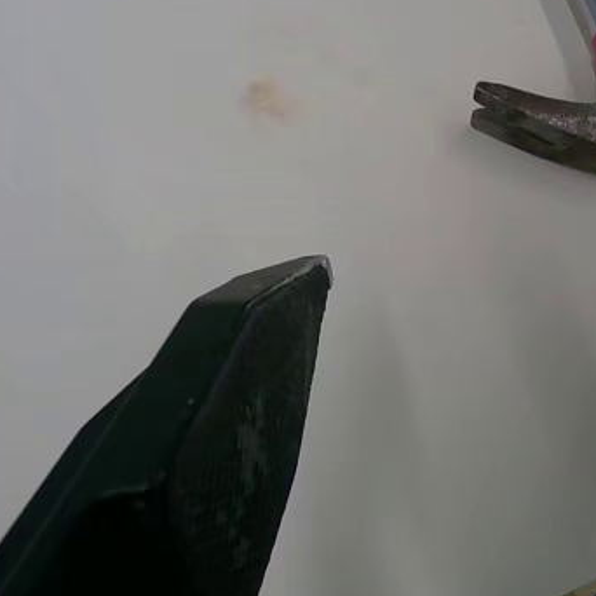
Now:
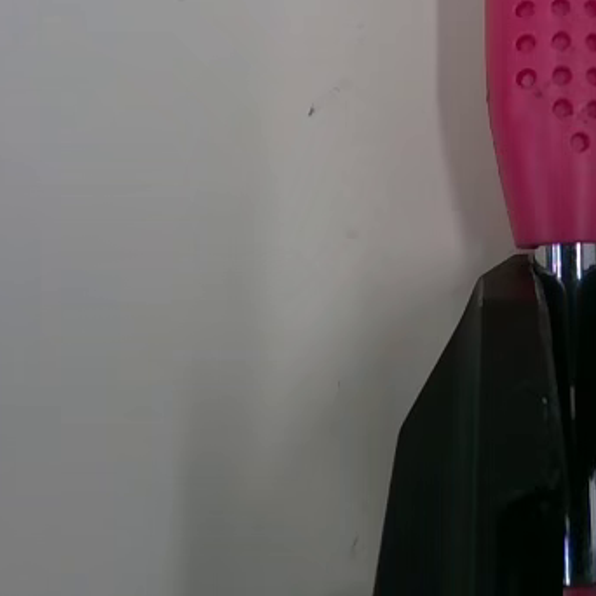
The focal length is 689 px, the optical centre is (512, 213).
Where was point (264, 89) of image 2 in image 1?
out of view
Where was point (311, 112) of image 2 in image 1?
out of view
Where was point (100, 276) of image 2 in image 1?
out of view
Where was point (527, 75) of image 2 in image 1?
moved
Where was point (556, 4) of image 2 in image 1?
out of view
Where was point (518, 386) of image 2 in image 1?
on the gripper
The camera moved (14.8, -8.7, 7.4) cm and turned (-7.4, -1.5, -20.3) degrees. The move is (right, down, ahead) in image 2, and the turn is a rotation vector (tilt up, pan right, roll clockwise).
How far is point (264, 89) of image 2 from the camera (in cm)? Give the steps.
Same point in image 1: out of view, so can't triangulate
Depth by eye ≈ 10.5 cm
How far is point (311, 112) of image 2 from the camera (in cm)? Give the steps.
Same point in image 1: out of view, so can't triangulate
Depth by eye ≈ 10.6 cm
